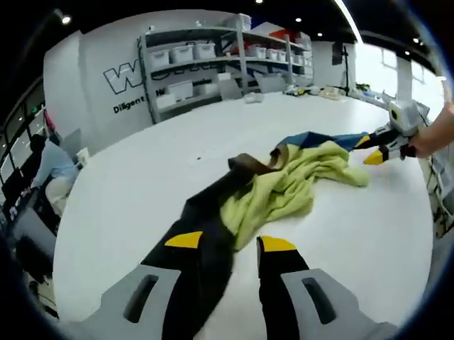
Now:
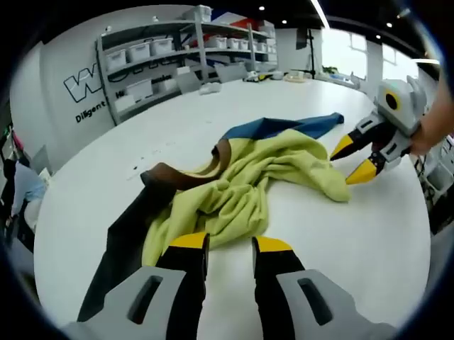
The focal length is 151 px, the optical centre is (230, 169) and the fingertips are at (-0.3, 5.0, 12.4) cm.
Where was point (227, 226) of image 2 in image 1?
[289, 201]
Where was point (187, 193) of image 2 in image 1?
[266, 176]
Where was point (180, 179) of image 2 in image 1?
[258, 167]
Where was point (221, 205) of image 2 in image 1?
[287, 187]
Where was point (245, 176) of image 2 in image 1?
[300, 172]
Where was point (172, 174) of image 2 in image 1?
[252, 162]
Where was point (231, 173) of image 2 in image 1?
[289, 169]
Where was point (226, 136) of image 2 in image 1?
[284, 142]
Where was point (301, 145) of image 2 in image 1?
[337, 153]
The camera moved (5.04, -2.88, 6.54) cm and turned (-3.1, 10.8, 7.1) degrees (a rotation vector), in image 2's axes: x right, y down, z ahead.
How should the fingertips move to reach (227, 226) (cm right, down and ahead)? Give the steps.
Match in image 1: (289, 201)
Lens distortion: small
Without the rotation = (289, 201) rotated by (3.1, -10.8, -7.1) degrees = (261, 186)
Parallax in y = 186 - 226 = -40 px
Pixels from centre = 186 - 169 = 17 px
Depth = (focal length * move down - pixels from centre * move ahead) / parallax = (151 * (-2.88) - 17 * 6.54) / (-40) = (-434.88 - 111.18) / (-40) = -546.06 / (-40) = 13.7 cm
Right of the camera: about -0.3 cm
Down from the camera: about 5.5 cm
Offset = (right, down, depth) - fingertips = (-0.3, 5.5, 13.7) - (-0.3, 5.0, 12.4) = (0.0, 0.5, 1.3) cm
Would the fingertips close on that exact spot? maybe
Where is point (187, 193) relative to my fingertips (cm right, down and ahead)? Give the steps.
Match in image 1: (266, 176)
Lens distortion: small
Without the rotation = (266, 176) rotated by (3.1, -10.8, -7.1) degrees = (237, 165)
Parallax in x = 237 - 187 = 50 px
Pixels from centre = 237 - 230 = 7 px
Depth = (focal length * move right - pixels from centre * move ahead) / parallax = (151 * 5.04 - 7 * 6.54) / 50 = (761.04 - 45.78) / 50 = 715.26 / 50 = 14.3 cm
Right of the camera: about -4.2 cm
Down from the camera: about 2.4 cm
Offset = (right, down, depth) - fingertips = (-4.2, 2.4, 14.3) - (-0.3, 5.0, 12.4) = (-3.9, -2.6, 1.9) cm
Would the fingertips close on that exact spot? no
